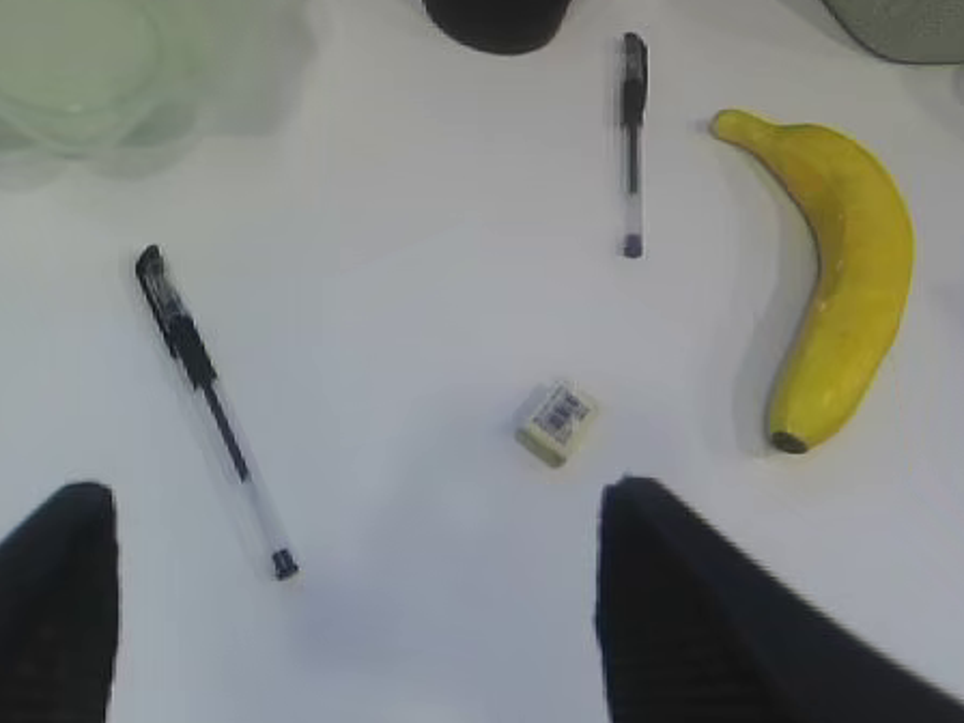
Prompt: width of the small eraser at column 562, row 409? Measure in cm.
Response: 2.3 centimeters.

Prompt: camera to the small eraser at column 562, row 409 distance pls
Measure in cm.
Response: 43.9 centimeters.

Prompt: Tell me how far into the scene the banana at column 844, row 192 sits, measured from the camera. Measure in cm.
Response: 50.7 centimeters.

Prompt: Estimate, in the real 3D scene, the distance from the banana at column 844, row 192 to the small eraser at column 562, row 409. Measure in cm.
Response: 18.8 centimeters.

